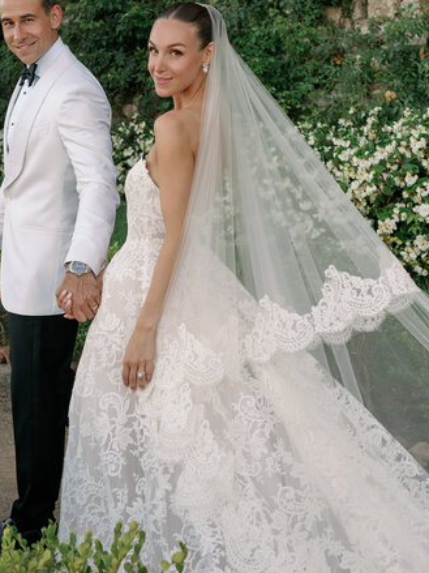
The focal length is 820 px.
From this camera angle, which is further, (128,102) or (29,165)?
(128,102)

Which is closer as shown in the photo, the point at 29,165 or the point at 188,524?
the point at 188,524

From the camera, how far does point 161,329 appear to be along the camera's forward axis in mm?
2603

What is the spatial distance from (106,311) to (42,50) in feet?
3.39

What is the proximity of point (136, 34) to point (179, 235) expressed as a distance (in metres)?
7.60

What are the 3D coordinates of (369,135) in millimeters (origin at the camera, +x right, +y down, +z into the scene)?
(1255, -1243, 6756)

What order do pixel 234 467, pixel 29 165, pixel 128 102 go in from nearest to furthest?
pixel 234 467
pixel 29 165
pixel 128 102

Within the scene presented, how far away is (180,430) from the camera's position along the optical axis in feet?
8.14

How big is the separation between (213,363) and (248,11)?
6.89 m

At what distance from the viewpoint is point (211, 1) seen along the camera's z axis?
8.94m

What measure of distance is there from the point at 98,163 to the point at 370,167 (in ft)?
12.6

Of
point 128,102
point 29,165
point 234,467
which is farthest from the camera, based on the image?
point 128,102

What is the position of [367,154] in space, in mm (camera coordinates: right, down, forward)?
(1183, -1040, 6489)

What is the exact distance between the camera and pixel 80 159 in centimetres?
289

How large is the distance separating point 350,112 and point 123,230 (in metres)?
2.46

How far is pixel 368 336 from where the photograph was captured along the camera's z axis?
101 inches

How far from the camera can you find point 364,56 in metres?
7.99

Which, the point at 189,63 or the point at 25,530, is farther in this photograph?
the point at 25,530

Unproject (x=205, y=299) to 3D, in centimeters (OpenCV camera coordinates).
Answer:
(-3, 4, 258)

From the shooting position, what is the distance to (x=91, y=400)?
2.73m

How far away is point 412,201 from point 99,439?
4.14 metres

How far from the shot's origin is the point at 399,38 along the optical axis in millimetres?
7743

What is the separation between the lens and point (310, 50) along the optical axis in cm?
841
